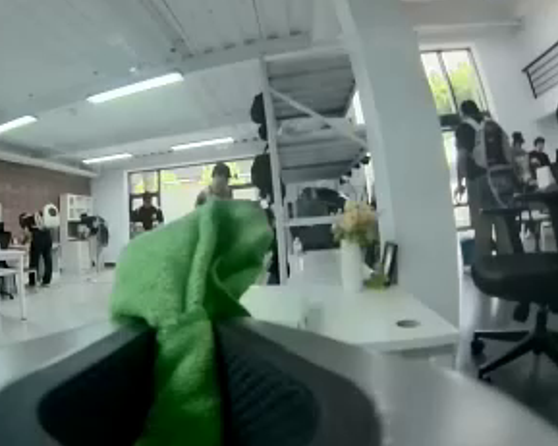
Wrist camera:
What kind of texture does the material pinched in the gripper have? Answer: Soft and fuzzy, like terry cloth
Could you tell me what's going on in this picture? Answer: A gripper holds up a green cloth in a bright, high-ceilinged workspace with white tables, a metal shelving rack, a vase of flowers and several people in the background.
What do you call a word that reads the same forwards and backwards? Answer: A word that reads the same in both directions is called a palindrome.
Report the point-to-point distance between the cloth seen at x=184, y=344 and the spot at pixel x=12, y=43. Round it. Spell it out. Answer: Three hundred forty-two centimetres
How far is the cloth seen at x=184, y=344 from where the picture was taken? Round it. Spell it out. Answer: Ten centimetres
